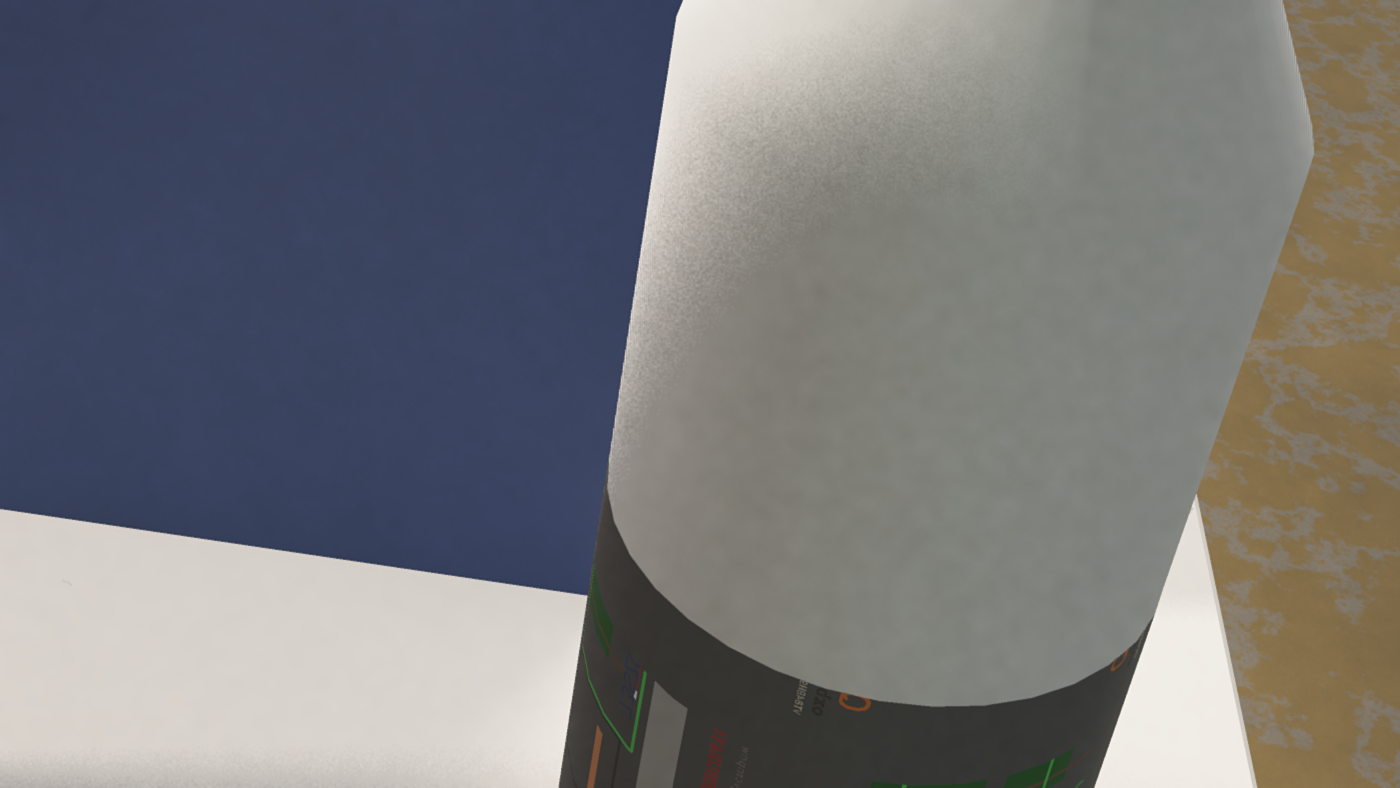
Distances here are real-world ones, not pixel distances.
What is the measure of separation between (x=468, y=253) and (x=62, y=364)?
0.333ft

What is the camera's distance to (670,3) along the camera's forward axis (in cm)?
47.5

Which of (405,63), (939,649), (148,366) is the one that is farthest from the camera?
(148,366)

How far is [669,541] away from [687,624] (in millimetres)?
13

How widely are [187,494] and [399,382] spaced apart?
0.064m

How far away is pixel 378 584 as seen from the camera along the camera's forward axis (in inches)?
22.20

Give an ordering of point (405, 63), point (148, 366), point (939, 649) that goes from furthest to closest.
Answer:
1. point (148, 366)
2. point (405, 63)
3. point (939, 649)

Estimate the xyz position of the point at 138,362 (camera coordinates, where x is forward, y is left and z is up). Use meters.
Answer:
(0.537, 0.128, 0.007)

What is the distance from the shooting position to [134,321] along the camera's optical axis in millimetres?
530

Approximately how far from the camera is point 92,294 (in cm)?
52.7

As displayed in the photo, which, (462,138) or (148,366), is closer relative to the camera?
(462,138)

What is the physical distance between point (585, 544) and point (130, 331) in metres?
0.117

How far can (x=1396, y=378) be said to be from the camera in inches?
87.33

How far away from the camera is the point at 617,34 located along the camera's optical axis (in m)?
0.480

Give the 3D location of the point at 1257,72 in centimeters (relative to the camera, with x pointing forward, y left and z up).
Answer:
(29.6, -7.0, 4.0)

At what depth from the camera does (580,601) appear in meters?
0.569

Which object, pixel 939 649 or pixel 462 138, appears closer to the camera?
pixel 939 649

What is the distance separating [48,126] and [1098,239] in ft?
0.943

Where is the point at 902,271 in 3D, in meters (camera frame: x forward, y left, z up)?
(0.290, -0.025, 0.015)

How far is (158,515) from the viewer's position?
56.4 centimetres

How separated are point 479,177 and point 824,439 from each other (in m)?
0.211

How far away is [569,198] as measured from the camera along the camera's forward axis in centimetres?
50.4
